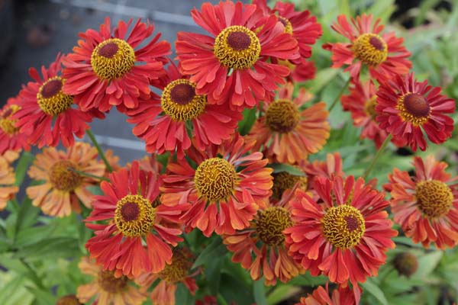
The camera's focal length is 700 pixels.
Question: If I drew a straight line from the orange flower @ x=291, y=127 to the green stem @ x=377, y=156, how long would it be, in inches?
Answer: ~2in

Question: What's the camera's distance to the flower head @ x=340, y=230, in inches?
Answer: ~11in

Question: is the green stem @ x=377, y=156 further away than 8in from cam
Yes or no?
Answer: yes

Question: How far does the camera sit from the orange flower @ x=291, y=127, in inches?
Answer: ~13in

Question: Which is the far one, the yellow pollen dome @ x=237, y=47 or the spot at pixel x=57, y=210?
Answer: the spot at pixel x=57, y=210

Question: How distant is the yellow pollen dome @ x=237, y=47 from the spot at pixel x=350, y=216, in inches?
Answer: ~3in

Question: What's the z-distance of the daisy-like flower @ x=133, y=223 from the camera, in inches?
Answer: ~12in

Question: what is distance of the spot at pixel x=275, y=71 to the camera
In inches, please.
Answer: ~12in

